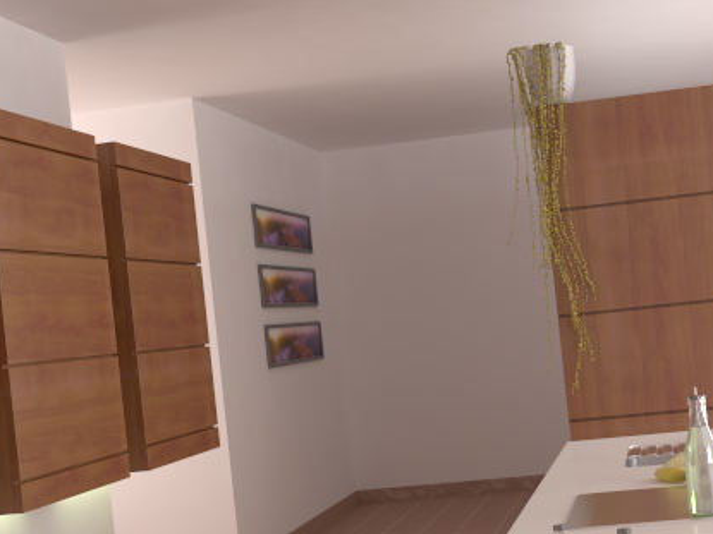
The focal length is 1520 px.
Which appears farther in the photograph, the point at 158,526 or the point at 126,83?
the point at 158,526

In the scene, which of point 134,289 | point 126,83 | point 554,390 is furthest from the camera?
point 554,390

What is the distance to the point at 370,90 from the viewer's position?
8.20m

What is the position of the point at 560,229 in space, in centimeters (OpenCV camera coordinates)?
(78, -14, 577)

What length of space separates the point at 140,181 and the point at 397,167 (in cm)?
505

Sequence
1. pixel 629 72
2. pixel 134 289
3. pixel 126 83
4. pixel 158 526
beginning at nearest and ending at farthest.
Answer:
pixel 134 289 < pixel 126 83 < pixel 158 526 < pixel 629 72

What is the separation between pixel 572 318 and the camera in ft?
18.8

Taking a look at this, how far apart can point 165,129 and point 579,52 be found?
2.14 meters

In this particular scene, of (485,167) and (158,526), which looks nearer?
(158,526)

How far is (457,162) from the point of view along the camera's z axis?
418 inches

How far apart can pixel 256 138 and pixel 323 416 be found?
6.53 feet

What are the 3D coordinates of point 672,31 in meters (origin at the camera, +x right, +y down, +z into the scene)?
(1.52, -1.13, 7.35)

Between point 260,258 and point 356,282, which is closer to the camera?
point 260,258

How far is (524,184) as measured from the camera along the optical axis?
10.5 meters

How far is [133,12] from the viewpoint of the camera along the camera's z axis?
577cm

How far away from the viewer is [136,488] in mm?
7883

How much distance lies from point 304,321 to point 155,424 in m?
4.14

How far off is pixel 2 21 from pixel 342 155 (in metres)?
5.28

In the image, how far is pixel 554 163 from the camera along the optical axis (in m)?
5.75

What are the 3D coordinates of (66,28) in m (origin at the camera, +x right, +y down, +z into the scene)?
(-1.11, -0.91, 5.92)

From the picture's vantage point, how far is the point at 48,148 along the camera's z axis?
496 centimetres

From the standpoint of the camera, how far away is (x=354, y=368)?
1073 cm

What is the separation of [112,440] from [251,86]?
9.64ft
